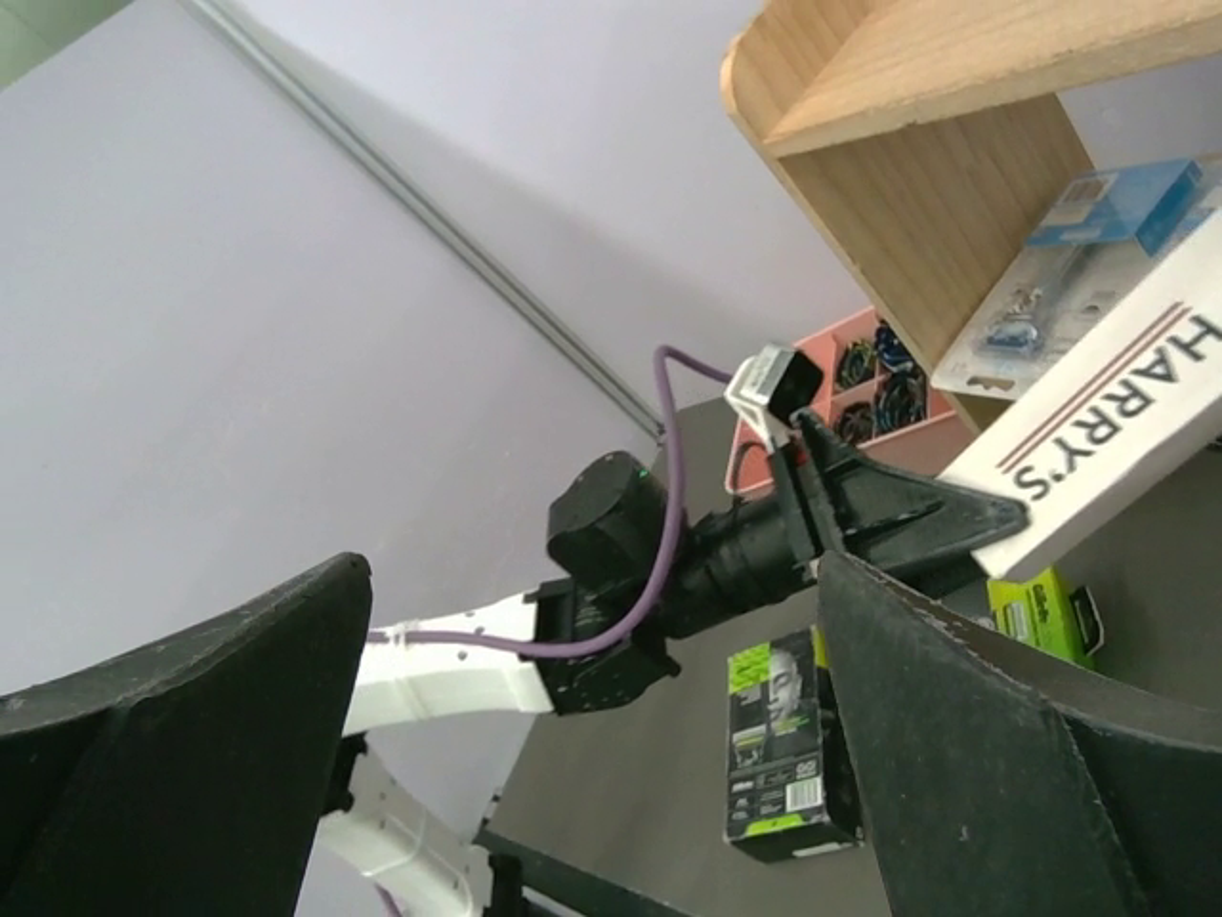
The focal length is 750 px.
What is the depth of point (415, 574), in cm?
102.9
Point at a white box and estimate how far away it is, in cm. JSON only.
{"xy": [1127, 409], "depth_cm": 30.2}
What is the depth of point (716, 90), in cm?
79.1
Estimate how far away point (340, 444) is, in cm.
98.9
